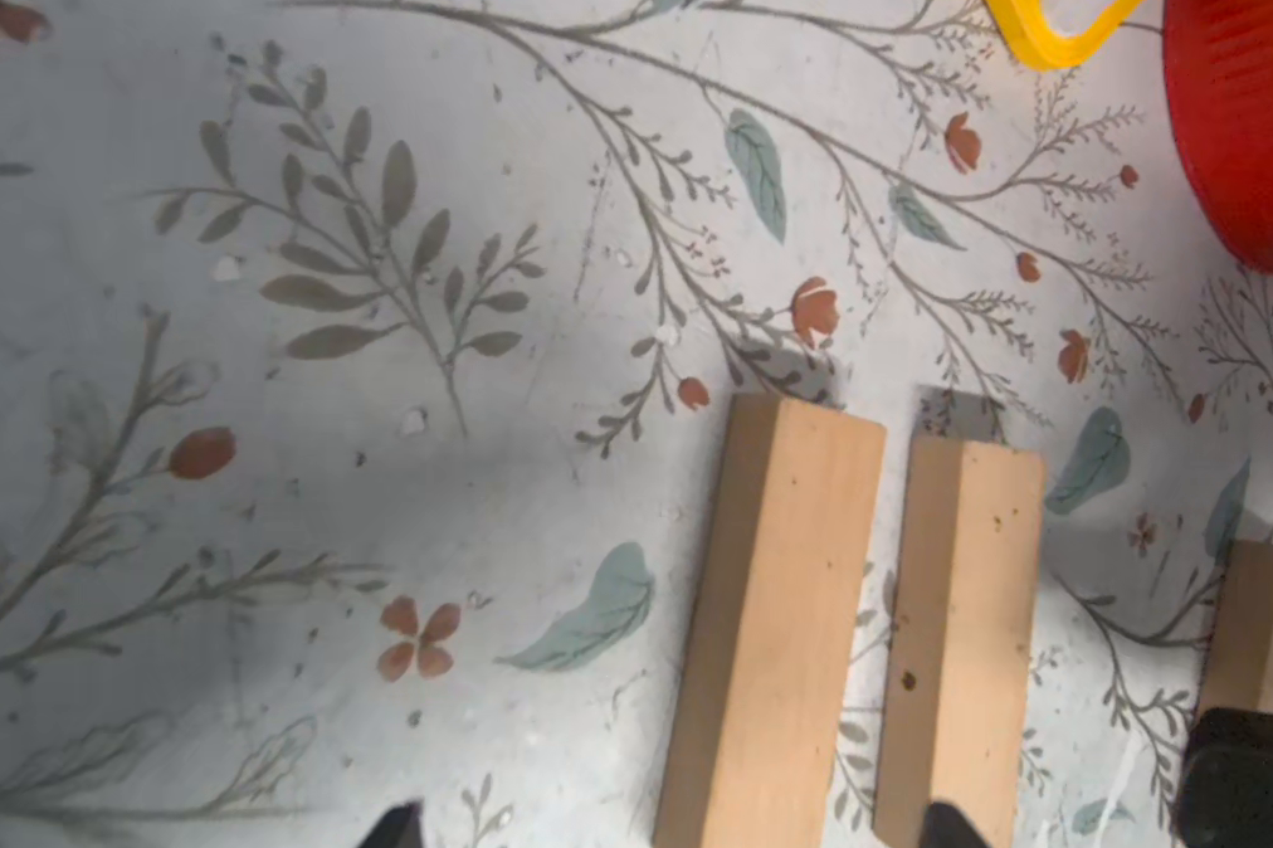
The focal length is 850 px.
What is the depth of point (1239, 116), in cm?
20.7
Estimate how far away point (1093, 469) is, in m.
0.20
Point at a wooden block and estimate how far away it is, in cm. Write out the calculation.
Position in the image: (805, 457)
Edges: (689, 637), (848, 662)
Apparent span = sqrt((848 - 689)**2 + (662 - 637)**2) = 161 px
Real span ~ 2.8 cm
Depth = focal length * real span / apparent span = 850 * 2.8 / 161 = 14.8 cm
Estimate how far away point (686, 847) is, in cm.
13.7
